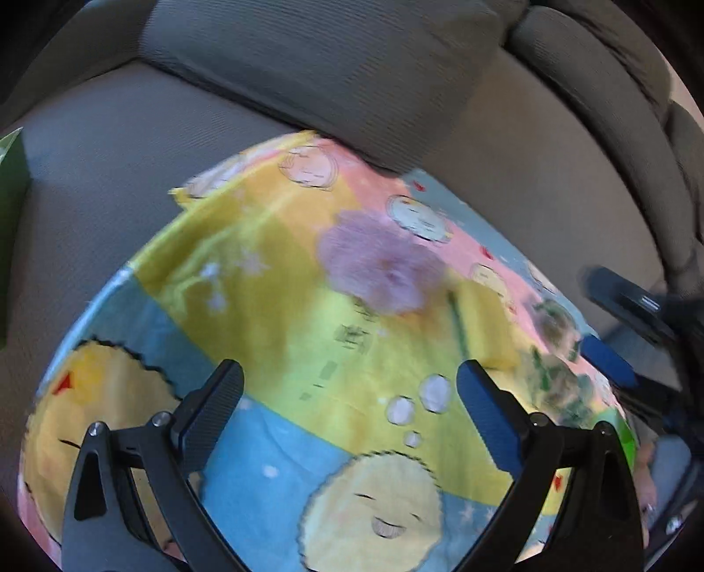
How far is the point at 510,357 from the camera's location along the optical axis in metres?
0.26

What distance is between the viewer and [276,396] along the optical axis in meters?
0.18

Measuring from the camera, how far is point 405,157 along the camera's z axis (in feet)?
1.22

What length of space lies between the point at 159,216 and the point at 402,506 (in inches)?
12.51

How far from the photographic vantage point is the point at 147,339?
0.442ft

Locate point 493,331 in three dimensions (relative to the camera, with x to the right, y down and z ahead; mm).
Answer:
(152, 48, 260)

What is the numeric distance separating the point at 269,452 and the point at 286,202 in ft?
0.72

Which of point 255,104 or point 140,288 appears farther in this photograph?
point 255,104

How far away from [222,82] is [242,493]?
53.2 cm

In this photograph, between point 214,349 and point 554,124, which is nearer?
point 214,349

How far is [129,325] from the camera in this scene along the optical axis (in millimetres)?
126

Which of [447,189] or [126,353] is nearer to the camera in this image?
[126,353]

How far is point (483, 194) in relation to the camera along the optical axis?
48.1cm

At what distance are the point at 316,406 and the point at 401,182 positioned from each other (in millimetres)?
374

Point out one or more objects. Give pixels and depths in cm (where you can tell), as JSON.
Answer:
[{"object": "yellow sponge", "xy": [484, 325], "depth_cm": 25.8}, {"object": "colourful cartoon cloth", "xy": [273, 335], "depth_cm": 20.3}, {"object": "fluffy purple puff", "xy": [379, 268]}]

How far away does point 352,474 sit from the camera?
0.16 metres

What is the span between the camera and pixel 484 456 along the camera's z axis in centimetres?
20.4

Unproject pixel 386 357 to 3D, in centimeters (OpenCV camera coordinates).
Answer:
(2.9, 6.0, 22.5)
